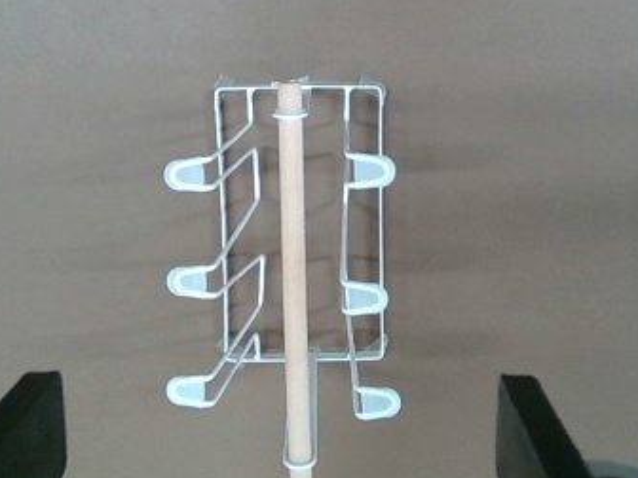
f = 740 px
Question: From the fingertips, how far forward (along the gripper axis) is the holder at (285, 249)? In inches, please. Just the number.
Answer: 10.4

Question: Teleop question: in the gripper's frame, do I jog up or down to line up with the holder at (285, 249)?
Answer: down

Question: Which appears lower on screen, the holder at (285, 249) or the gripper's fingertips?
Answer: the gripper's fingertips

